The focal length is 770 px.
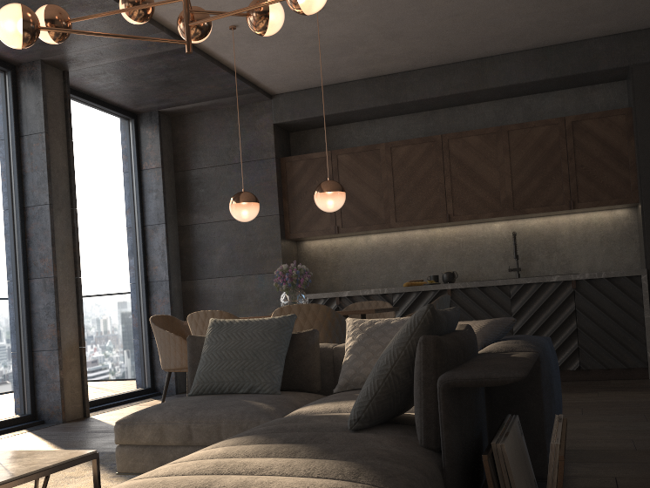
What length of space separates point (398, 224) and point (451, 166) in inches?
29.7

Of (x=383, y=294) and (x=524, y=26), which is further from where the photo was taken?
(x=383, y=294)

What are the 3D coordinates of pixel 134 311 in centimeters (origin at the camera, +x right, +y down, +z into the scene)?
(-197, 70, 785)

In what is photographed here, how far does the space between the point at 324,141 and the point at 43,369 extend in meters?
3.88

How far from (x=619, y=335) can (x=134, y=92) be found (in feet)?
16.5

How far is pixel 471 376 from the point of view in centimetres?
224

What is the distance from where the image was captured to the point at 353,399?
11.2 ft

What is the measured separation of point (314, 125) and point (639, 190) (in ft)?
10.7

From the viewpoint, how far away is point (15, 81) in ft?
20.9

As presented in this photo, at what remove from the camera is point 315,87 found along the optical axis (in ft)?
26.2

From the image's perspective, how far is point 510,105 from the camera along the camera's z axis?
7865mm

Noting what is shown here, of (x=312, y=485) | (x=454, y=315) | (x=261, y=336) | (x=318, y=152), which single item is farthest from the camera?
(x=318, y=152)

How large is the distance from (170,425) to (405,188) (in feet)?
15.7

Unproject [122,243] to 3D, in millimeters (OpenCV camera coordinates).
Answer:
(-2069, -6, 7768)

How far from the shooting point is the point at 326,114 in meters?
7.93

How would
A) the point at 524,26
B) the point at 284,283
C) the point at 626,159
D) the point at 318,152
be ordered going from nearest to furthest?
the point at 284,283 < the point at 524,26 < the point at 626,159 < the point at 318,152

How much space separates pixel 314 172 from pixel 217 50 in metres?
1.89

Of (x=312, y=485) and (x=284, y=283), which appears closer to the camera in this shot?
(x=312, y=485)

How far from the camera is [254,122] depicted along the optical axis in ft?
26.8

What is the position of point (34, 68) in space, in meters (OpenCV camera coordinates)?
(-2.41, -1.46, 6.35)

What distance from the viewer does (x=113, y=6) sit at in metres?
5.44

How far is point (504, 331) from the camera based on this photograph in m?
3.51

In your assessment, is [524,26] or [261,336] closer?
[261,336]
